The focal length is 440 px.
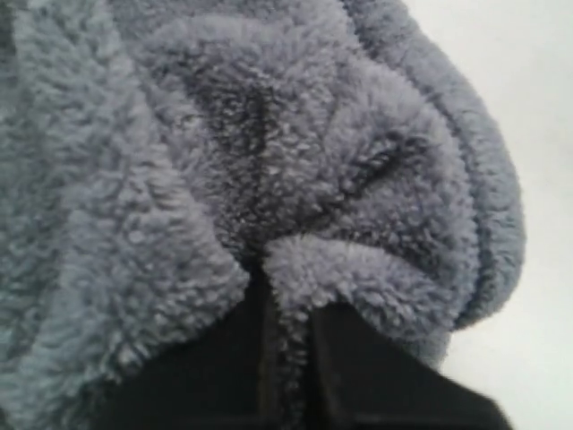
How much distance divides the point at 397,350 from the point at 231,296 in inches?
1.17

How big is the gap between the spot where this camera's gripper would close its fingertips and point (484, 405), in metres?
0.07

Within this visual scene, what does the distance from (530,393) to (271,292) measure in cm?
16.3

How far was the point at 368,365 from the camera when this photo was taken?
67mm

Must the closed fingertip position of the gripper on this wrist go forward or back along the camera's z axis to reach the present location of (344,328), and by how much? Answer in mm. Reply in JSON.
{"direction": "back", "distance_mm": 39}

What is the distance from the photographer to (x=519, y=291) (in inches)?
8.16

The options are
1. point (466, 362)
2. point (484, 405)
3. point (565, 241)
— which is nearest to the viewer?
point (484, 405)

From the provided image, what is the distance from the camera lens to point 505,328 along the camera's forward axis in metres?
0.20

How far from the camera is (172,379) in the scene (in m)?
0.06

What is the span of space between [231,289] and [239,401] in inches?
1.06

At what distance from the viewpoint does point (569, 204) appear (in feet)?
0.77

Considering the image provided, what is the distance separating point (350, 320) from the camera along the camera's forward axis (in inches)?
3.29

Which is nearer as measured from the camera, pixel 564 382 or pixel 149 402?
pixel 149 402

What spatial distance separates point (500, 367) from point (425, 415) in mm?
166

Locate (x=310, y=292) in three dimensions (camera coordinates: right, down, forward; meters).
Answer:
(0.005, 0.019, 0.084)

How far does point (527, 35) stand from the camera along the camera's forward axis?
0.925 ft

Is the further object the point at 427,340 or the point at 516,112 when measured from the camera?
the point at 516,112

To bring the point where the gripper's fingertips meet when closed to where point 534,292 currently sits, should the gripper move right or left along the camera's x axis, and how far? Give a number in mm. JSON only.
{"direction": "right", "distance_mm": 116}

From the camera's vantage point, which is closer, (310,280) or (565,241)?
(310,280)

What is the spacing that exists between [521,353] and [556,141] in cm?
12.3

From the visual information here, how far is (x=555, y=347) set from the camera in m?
0.20

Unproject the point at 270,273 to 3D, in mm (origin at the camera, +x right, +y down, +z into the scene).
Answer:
(-3, 16, 89)

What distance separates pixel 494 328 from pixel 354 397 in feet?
0.55

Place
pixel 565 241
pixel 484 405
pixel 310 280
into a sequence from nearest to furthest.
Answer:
pixel 484 405 < pixel 310 280 < pixel 565 241

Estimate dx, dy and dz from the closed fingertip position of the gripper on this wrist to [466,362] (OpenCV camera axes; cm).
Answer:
(7.5, 3.9, 7.0)

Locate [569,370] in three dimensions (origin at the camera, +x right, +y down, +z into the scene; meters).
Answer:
(0.126, 0.078, 0.196)

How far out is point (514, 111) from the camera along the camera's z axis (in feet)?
0.83
